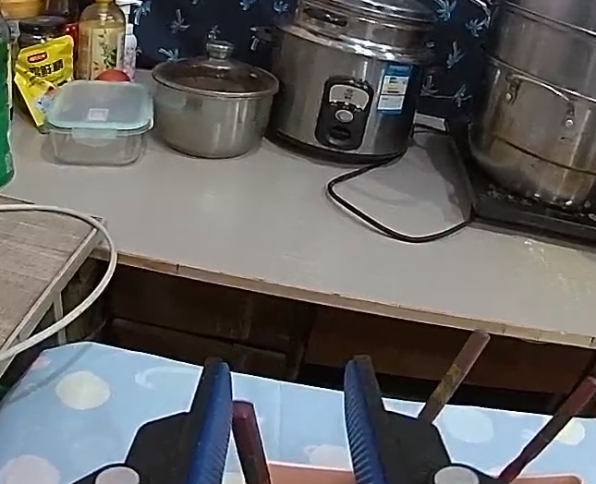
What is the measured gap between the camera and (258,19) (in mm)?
1049

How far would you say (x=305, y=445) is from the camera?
45.7 centimetres

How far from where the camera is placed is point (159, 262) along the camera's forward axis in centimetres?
59.2

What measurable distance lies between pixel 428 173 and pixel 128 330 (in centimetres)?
52.4

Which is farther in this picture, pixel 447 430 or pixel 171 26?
pixel 171 26

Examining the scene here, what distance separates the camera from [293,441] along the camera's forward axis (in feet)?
1.504

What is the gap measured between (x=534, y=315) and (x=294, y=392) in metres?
0.301

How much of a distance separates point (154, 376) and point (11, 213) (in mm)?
245

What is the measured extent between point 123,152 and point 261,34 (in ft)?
1.507

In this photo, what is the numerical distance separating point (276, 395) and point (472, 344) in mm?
282

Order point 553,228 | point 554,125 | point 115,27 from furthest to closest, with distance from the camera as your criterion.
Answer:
1. point 115,27
2. point 553,228
3. point 554,125

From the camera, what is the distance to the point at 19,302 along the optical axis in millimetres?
451

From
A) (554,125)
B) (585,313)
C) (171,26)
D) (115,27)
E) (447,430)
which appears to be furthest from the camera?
(171,26)

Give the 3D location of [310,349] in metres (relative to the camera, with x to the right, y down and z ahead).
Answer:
(0.016, 0.141, 0.737)

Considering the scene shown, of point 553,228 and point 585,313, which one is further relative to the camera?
point 553,228

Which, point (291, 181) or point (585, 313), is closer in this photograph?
point (585, 313)

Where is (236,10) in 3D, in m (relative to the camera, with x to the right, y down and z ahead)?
(-0.121, -0.455, 1.050)

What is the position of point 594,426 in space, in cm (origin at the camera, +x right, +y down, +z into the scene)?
(30.7, 19.2, 51.0)

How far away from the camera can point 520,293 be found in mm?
650

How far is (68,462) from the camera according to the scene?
39.8cm

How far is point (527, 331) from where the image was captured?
0.596 m

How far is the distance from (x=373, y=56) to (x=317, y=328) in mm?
385

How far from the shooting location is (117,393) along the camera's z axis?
47.1 centimetres
